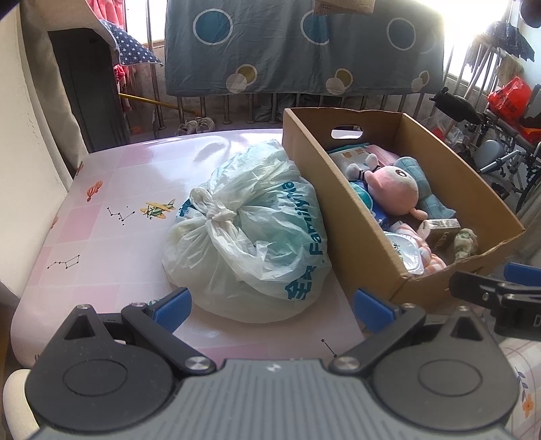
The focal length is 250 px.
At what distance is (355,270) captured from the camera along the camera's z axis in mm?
269

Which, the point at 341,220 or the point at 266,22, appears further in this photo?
the point at 266,22

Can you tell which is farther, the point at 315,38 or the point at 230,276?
the point at 315,38

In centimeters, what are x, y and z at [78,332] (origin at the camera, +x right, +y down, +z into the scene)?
(-7.4, 3.8, 6.8)

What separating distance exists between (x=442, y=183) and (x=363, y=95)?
1.243 m

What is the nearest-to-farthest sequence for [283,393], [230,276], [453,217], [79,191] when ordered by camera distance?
[283,393] → [230,276] → [453,217] → [79,191]

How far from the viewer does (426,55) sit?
1.096m

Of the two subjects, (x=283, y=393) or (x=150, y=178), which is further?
(x=150, y=178)

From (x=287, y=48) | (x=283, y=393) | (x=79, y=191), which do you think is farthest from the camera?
(x=287, y=48)

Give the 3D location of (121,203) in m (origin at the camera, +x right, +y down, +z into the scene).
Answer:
(-0.297, -0.055, 0.432)

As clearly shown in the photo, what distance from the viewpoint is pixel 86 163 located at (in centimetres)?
51.9

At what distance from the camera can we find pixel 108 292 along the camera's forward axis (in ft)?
1.002

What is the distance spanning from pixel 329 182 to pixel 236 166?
0.123 meters

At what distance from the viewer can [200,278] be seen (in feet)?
0.920

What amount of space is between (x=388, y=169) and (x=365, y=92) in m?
1.294

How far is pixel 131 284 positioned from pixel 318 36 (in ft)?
4.766

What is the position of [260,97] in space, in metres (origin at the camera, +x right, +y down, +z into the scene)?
(-0.077, -0.841, 1.434)

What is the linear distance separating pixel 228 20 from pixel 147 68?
23.31 inches

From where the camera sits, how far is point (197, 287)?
28.2 cm

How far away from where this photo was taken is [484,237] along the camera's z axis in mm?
330

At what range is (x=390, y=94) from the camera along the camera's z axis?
134.0cm

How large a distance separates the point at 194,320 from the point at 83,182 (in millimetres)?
466

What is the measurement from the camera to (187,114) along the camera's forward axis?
146.0 centimetres
